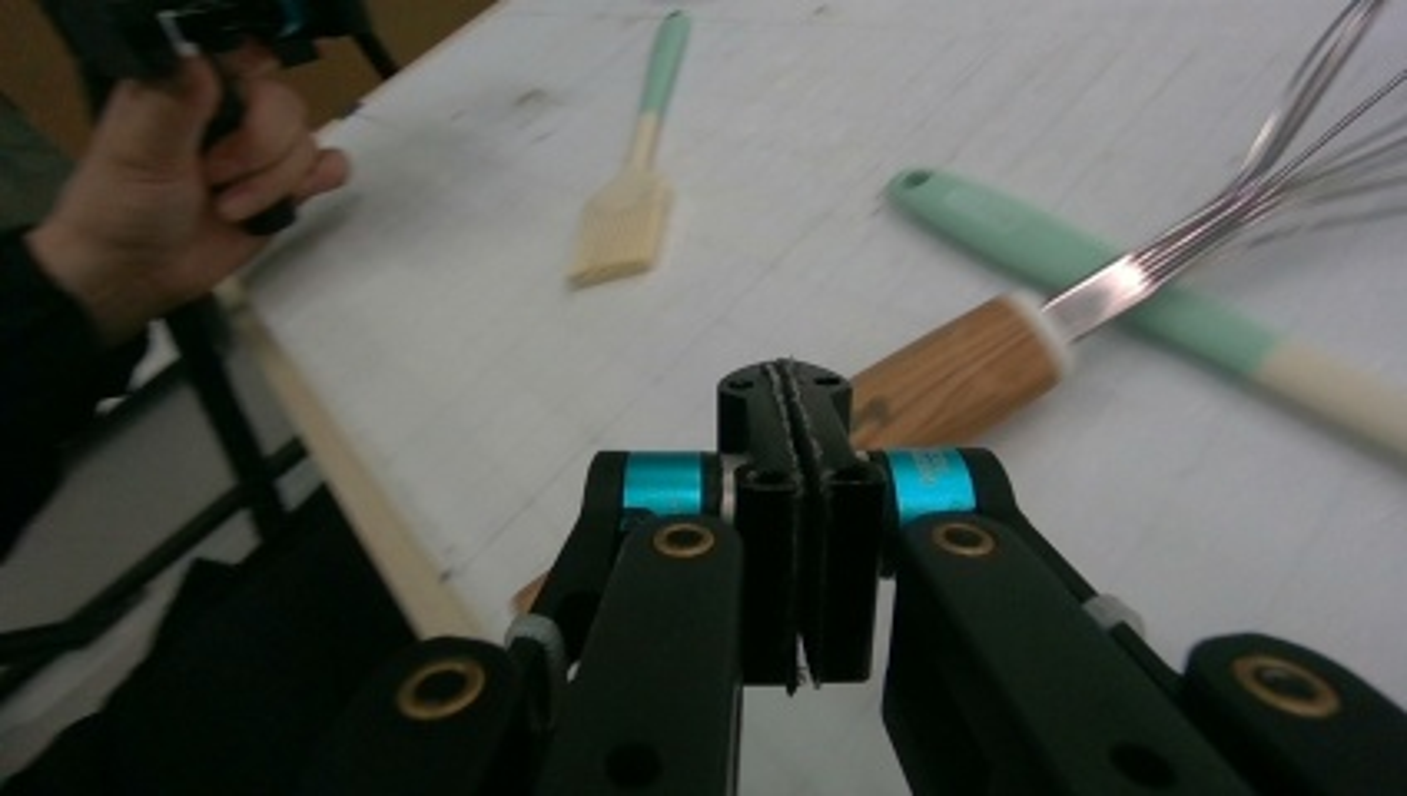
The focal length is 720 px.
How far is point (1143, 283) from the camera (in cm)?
14.9
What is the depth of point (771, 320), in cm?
19.6
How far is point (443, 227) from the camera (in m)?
0.315
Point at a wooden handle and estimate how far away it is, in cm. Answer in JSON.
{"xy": [944, 389], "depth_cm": 14.6}
